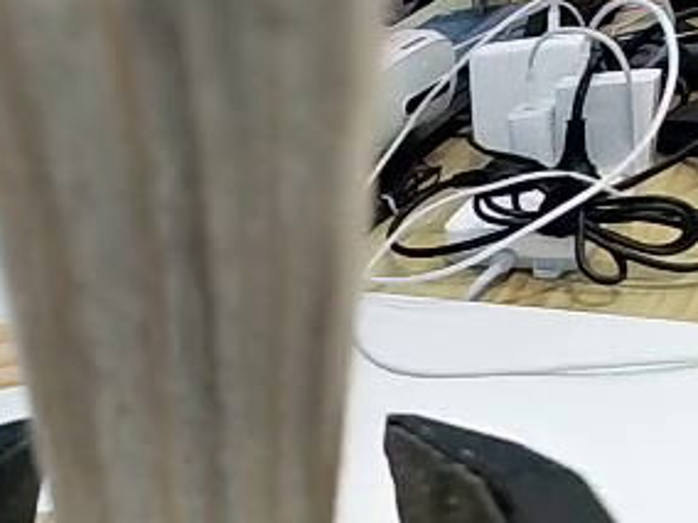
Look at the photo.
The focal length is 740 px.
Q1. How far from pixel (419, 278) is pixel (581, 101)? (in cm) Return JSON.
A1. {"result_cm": 15.2}

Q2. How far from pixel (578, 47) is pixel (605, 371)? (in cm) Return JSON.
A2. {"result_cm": 25.6}

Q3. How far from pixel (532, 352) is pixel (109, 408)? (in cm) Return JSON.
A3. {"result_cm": 36.2}

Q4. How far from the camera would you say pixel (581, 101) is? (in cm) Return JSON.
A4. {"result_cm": 53.7}

